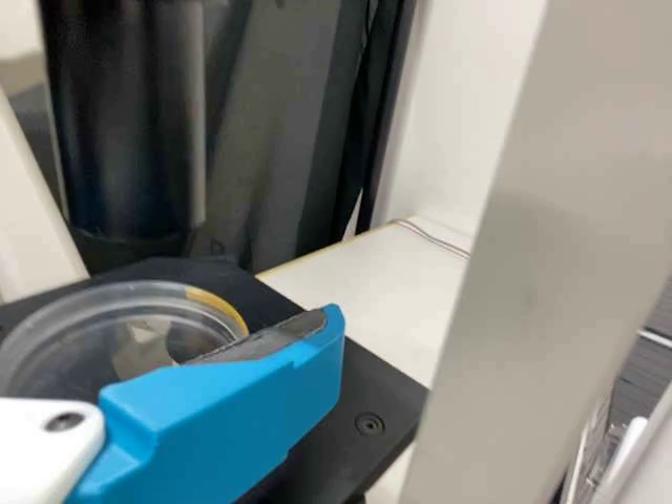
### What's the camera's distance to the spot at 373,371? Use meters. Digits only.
0.231

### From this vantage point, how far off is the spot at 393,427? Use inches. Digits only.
8.0

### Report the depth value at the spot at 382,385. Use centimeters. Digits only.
22.4

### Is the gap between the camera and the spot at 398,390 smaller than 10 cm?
Nope.

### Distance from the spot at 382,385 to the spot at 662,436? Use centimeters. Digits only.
11.3

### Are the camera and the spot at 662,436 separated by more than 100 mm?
Yep.

